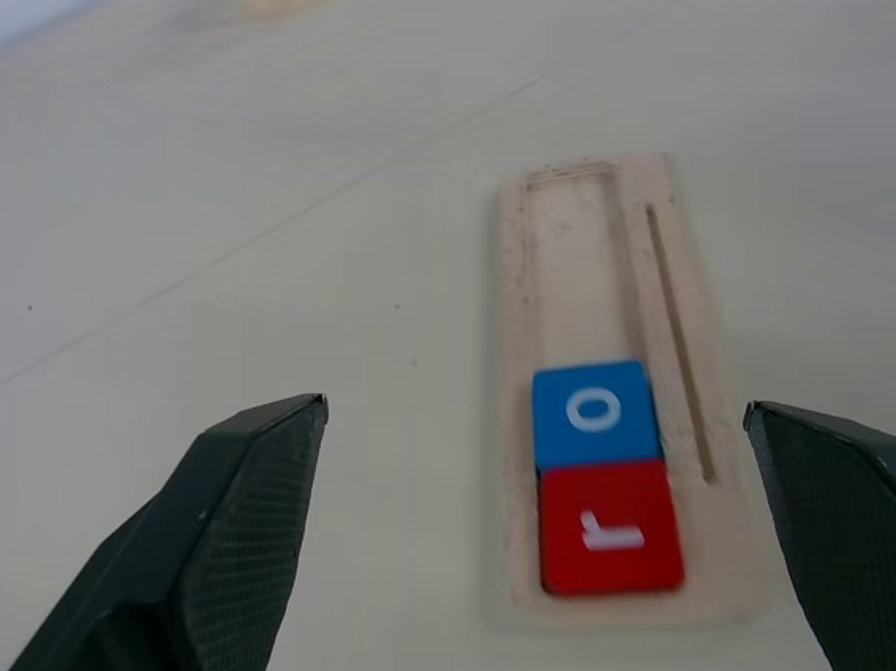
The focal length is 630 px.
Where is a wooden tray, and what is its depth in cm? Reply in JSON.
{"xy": [601, 277], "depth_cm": 23.0}
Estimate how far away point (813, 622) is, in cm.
8.5
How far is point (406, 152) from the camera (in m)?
0.318
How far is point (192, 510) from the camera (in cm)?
6.5
